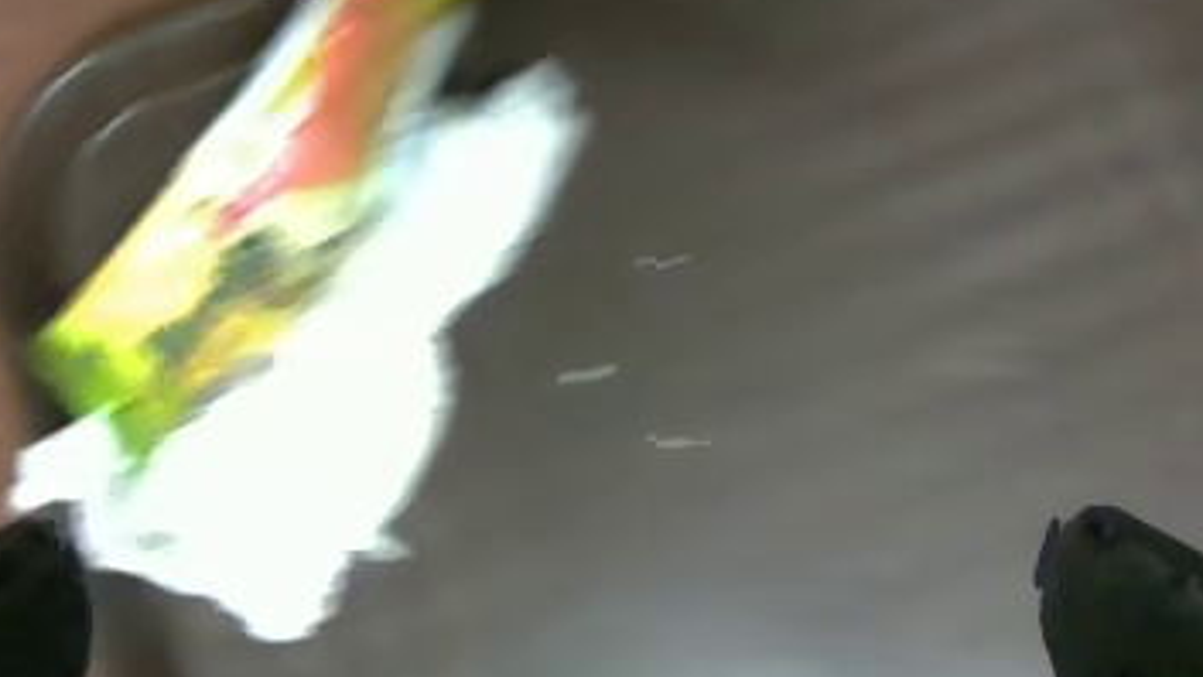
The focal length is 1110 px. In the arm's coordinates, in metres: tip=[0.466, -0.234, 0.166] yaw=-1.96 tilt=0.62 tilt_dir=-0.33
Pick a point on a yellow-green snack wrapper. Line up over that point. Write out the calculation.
Yellow-green snack wrapper: at (271, 189)
Going straight down, the gripper lands at: (580, 440)
Gap right in the picture ≈ -0.071 m
Gap up in the picture ≈ 0.057 m
Picture right, in the arm's axes = (cos(yaw), sin(yaw)) = (cos(-1.96), sin(-1.96)) = (-0.379, -0.925)
Picture up, in the arm's axes = (-sin(yaw), cos(yaw)) = (0.925, -0.379)
Move = gap right · picture right + gap up · picture up = -0.071 · (-0.379, -0.925) + 0.057 · (0.925, -0.379) = (0.080, 0.044) m
New position = tip + move = (0.466, -0.234) + (0.080, 0.044) = (0.546, -0.190) m
Distance to move = √(0.080² + 0.044²) = 0.091 m
Lined up before moving (within 0.02 m)? 0.091 ≥ 0.02, so no
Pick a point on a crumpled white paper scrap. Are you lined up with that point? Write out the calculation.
Crumpled white paper scrap: at (350, 388)
Going straight down, the gripper lands at: (580, 440)
Gap right in the picture ≈ -0.050 m
Gap up in the picture ≈ 0.012 m
Picture right, in the arm's axes = (cos(yaw), sin(yaw)) = (cos(-1.96), sin(-1.96)) = (-0.379, -0.925)
Picture up, in the arm's axes = (-sin(yaw), cos(yaw)) = (0.925, -0.379)
Move = gap right · picture right + gap up · picture up = -0.050 · (-0.379, -0.925) + 0.012 · (0.925, -0.379) = (0.030, 0.042) m
New position = tip + move = (0.466, -0.234) + (0.030, 0.042) = (0.496, -0.192) m
Distance to move = √(0.030² + 0.042²) = 0.052 m
Lined up (within 0.02 m)? 0.052 ≥ 0.02, so no
